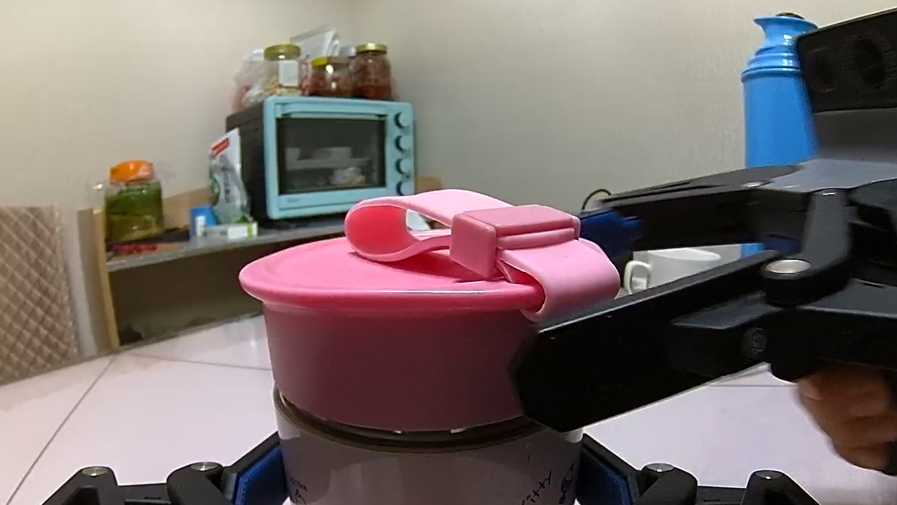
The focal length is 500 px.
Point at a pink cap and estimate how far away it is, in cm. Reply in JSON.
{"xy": [390, 326], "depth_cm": 8.2}
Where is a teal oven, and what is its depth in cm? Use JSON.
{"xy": [312, 157], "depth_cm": 112.6}
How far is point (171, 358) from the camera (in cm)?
45.0
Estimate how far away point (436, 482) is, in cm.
9.0
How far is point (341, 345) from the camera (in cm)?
8.5
